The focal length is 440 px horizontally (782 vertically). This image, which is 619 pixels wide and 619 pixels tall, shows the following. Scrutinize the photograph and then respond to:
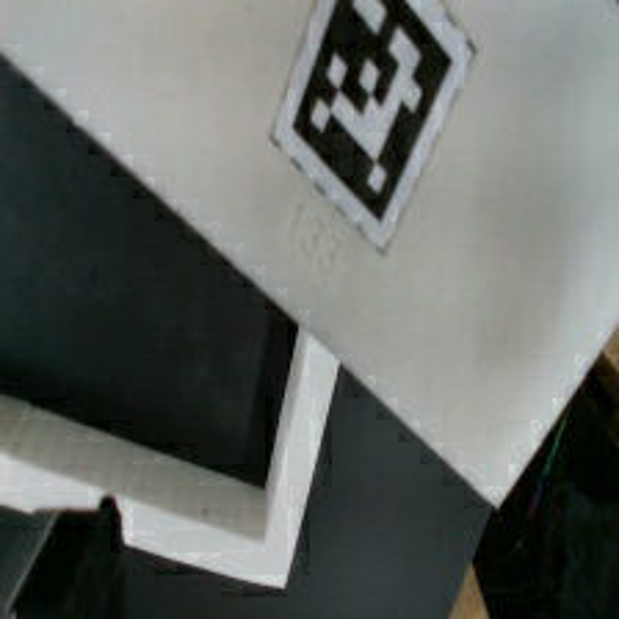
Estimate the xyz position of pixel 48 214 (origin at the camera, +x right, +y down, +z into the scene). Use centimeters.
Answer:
(-14.9, -2.9, 24.7)

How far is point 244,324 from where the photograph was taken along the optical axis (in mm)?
277

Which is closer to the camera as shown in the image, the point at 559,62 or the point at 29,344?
the point at 559,62

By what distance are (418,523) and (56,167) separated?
0.916 ft

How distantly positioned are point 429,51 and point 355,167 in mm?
16

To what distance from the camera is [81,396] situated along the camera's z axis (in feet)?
0.907

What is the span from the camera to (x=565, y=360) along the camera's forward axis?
0.306 ft

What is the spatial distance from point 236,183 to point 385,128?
0.027 meters

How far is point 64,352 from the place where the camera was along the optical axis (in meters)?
0.268

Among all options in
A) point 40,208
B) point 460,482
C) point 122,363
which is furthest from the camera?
point 460,482

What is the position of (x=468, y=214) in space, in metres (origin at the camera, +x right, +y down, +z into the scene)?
(0.029, -0.010, 0.082)

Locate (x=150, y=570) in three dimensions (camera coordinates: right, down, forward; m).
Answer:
(-0.119, 0.109, 0.320)

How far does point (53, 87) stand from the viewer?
72mm

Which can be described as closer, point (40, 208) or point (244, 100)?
point (244, 100)

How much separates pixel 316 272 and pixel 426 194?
22 mm

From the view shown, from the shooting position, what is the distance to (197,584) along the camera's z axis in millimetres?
329

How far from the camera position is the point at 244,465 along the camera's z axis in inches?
11.92

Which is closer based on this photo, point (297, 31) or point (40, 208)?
point (297, 31)

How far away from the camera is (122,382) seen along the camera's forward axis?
27.8cm

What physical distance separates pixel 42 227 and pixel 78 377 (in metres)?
0.056

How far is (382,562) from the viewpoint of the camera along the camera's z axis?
345 millimetres

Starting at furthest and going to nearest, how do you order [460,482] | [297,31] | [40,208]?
1. [460,482]
2. [40,208]
3. [297,31]

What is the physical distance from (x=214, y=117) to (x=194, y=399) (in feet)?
0.743
